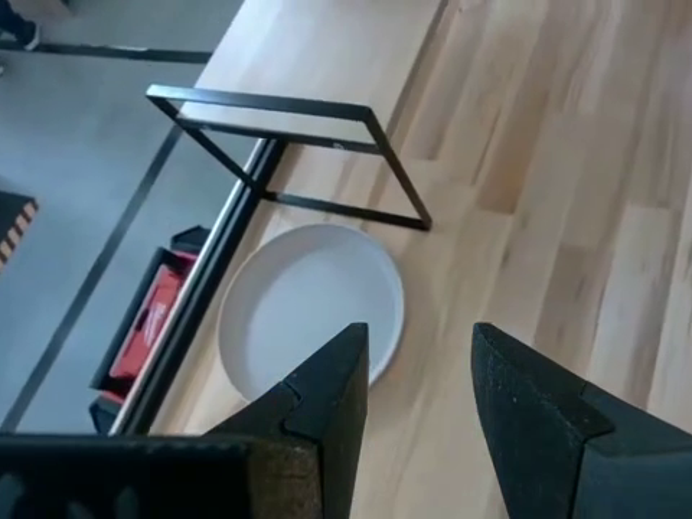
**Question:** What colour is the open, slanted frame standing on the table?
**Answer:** The frame is black.

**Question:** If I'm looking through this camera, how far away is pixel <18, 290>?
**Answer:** I'd say 205 cm.

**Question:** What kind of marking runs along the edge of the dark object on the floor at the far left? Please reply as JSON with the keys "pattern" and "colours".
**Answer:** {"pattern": "diagonal stripes", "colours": ["orange", "black"]}

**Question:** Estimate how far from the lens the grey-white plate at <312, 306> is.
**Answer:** I'd estimate 46 cm.

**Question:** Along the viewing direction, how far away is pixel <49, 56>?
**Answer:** About 281 cm.

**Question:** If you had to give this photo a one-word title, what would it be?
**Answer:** Workbench

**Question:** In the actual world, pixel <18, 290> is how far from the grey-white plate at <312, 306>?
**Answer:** I'd say 208 cm.

